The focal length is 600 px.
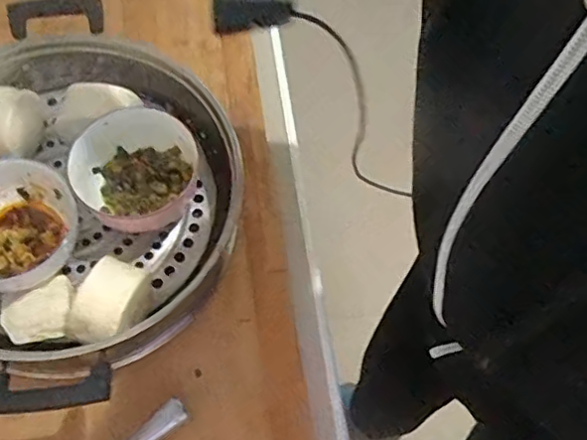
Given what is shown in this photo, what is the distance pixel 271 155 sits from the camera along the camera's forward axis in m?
0.80

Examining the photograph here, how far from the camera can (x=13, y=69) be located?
0.69 meters

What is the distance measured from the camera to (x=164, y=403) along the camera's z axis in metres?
0.58

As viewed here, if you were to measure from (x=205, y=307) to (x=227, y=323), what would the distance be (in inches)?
1.17

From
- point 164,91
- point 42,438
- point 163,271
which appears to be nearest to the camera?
point 42,438

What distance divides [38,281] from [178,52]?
40.8cm

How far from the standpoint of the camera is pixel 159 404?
58.8 cm

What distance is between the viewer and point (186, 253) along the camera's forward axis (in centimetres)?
65.0

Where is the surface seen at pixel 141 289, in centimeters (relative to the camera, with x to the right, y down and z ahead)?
(-14.6, 6.7, 56.7)

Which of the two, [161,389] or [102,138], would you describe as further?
[102,138]

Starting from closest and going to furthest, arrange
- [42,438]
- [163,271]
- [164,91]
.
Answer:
[42,438] < [163,271] < [164,91]

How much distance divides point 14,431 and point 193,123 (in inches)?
16.19

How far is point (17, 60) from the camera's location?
68.4 centimetres

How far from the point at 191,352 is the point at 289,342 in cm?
10.5

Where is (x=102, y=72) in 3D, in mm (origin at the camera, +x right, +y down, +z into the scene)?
(-245, -189, 759)

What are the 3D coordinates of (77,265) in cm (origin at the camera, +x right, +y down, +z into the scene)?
(-23.4, 5.0, 63.5)

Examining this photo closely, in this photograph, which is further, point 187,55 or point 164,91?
point 187,55

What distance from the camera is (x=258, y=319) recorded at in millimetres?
646

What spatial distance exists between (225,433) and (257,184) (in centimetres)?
29.6

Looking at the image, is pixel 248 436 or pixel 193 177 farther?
pixel 193 177

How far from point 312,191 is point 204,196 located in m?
0.18

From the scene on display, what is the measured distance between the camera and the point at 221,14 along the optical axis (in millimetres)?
504

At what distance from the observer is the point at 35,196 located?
637 mm
